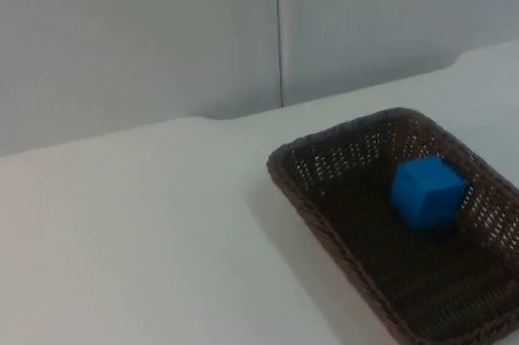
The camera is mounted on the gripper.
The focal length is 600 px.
> Checking: how far is the basket from my camera right now (millimetres)?
541
> Checking: how far is the blue cube from my camera right now (millimetres)?
575
> The blue cube less wide than 60 millimeters? Reply YES or NO.
NO.
> Measure how far the basket at pixel (321, 224) and the blue cube at pixel (427, 190) are from each other. Answer in millimetres.
113
